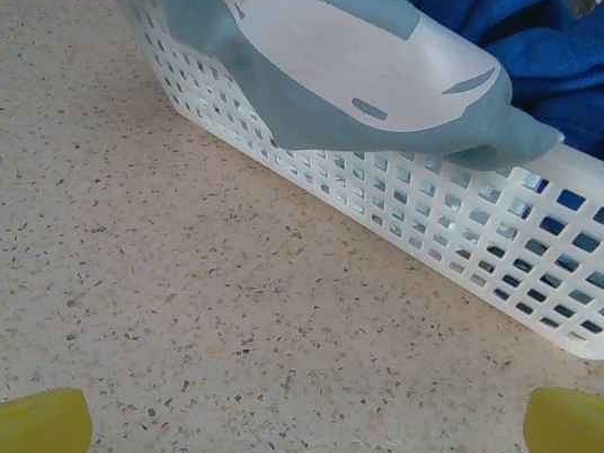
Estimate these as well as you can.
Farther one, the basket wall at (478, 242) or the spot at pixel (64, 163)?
The spot at pixel (64, 163)
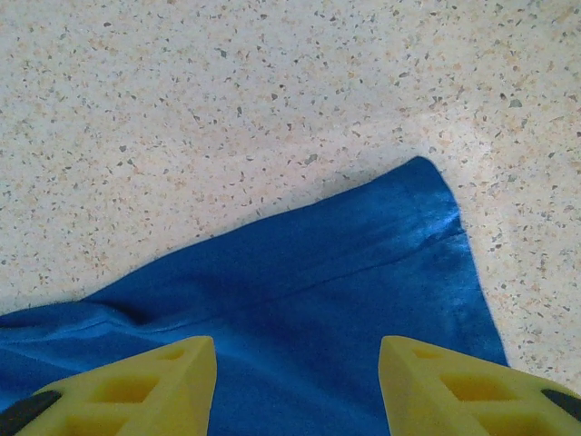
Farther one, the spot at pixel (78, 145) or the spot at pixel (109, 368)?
The spot at pixel (78, 145)
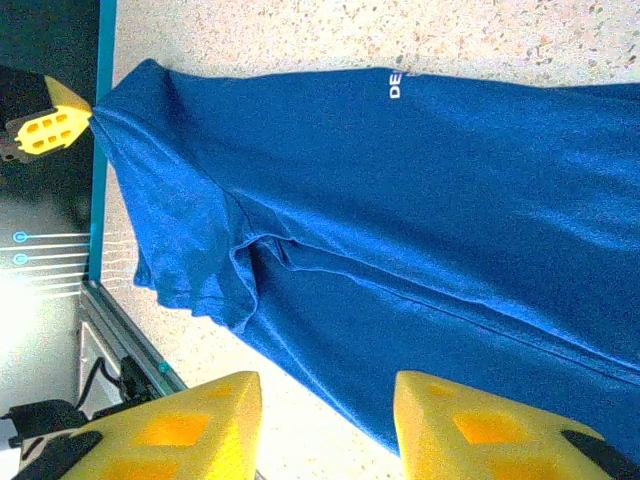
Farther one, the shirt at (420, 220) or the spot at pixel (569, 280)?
The shirt at (420, 220)
